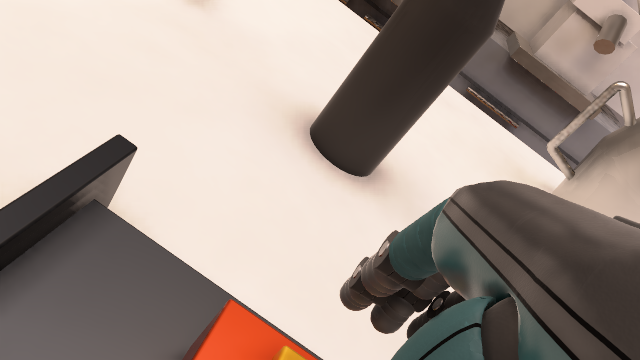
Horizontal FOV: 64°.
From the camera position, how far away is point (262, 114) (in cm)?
55.0

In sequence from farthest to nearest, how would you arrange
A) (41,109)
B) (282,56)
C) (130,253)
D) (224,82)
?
(282,56) → (224,82) → (41,109) → (130,253)

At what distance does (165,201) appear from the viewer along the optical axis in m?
0.381

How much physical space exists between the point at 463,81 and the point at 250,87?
1666 millimetres

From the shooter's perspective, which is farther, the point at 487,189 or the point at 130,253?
the point at 130,253

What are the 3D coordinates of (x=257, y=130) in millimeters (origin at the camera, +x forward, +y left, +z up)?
(522, 64, 51)

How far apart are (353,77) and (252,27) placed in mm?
232

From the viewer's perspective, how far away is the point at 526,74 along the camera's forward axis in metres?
2.004

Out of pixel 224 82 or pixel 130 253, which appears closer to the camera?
pixel 130 253

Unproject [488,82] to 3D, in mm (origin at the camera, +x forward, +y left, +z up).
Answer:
(2054, -677, 392)

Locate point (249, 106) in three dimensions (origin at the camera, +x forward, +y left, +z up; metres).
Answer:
(0.547, 0.075, 0.079)

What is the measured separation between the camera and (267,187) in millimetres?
464

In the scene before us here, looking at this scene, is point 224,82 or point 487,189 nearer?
point 487,189

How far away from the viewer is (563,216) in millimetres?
94

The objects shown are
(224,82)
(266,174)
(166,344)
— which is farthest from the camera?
(224,82)

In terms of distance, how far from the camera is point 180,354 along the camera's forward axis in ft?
0.843

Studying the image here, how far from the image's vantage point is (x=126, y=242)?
0.286 metres

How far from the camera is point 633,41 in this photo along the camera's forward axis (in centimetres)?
208.9

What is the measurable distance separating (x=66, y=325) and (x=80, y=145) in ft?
0.575

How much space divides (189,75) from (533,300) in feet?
1.611

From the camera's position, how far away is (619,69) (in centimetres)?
214.9

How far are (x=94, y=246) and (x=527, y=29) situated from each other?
2.247 m

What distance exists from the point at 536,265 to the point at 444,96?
94.2 centimetres
